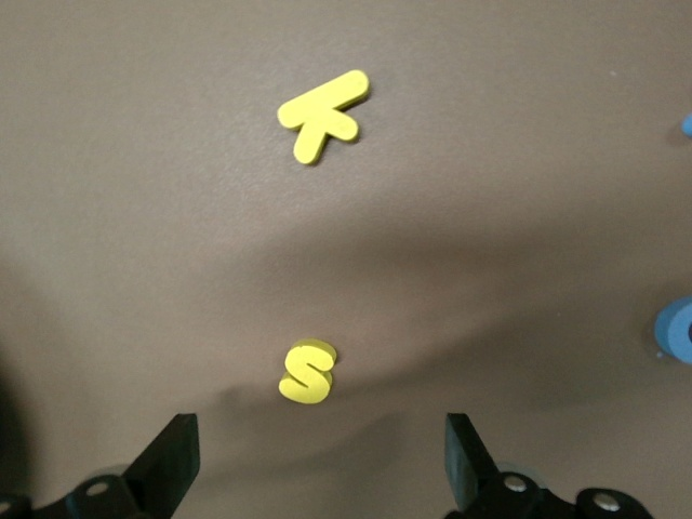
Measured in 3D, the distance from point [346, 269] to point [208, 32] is 100 millimeters.
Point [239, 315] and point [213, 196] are 48 millimeters apart.
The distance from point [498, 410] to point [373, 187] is 103 millimeters.
